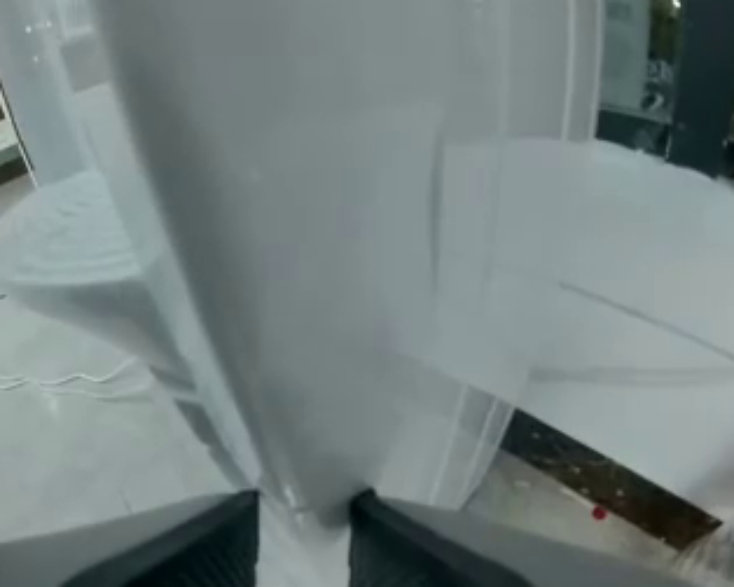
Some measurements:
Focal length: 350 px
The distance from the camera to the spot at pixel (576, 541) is thirty-seven centimetres.
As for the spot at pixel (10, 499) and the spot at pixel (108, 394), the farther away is the spot at pixel (108, 394).
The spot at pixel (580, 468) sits forty-one centimetres from the camera.
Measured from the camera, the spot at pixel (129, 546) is five centimetres away.
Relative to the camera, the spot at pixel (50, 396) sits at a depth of fifty-seven centimetres.
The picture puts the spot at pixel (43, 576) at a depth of three centimetres.
